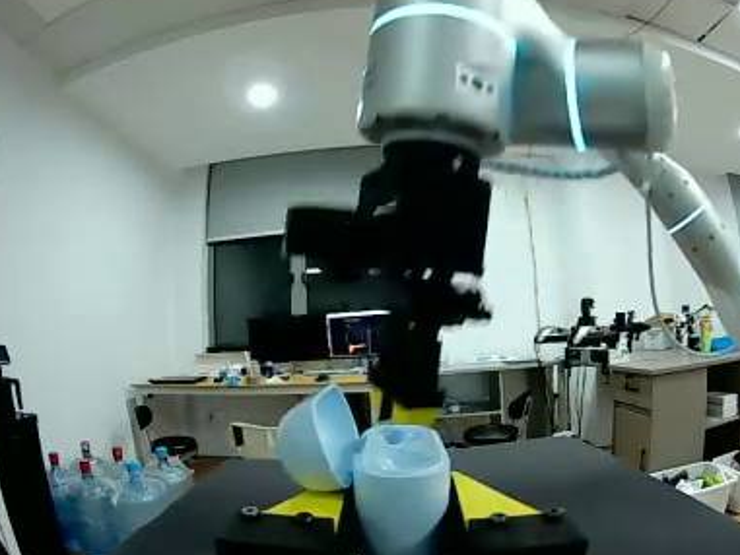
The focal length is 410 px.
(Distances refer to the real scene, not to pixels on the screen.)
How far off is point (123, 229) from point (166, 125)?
0.772 m

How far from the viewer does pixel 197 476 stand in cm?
235.2

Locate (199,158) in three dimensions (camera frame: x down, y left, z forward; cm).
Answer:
(-100.1, 140.0, 305.6)

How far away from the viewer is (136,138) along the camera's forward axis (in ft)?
8.329

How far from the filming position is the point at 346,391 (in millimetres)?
2189

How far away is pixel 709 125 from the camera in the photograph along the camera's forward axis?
221.0 centimetres

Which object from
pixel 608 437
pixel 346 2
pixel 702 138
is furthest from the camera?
pixel 702 138

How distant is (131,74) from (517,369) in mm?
3007

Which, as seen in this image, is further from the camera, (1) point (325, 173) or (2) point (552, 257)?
(1) point (325, 173)

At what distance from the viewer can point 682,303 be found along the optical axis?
270.2 centimetres

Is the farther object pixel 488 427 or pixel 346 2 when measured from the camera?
pixel 488 427

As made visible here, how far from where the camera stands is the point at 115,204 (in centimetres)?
236.2

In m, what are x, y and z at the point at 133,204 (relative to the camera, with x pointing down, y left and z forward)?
(-0.563, 1.707, 2.570)

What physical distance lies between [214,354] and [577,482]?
293.8 centimetres

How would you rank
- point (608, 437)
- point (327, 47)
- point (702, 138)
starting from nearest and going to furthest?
point (608, 437) → point (327, 47) → point (702, 138)

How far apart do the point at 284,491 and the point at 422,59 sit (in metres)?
0.565

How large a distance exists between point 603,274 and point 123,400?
11.725ft

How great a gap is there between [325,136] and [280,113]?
0.475m

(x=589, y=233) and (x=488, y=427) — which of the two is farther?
(x=589, y=233)

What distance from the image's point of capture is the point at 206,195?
3257mm

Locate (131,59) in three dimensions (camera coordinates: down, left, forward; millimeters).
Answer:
(-1210, 1295, 1703)

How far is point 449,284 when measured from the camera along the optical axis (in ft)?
0.720

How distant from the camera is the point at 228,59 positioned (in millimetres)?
1918
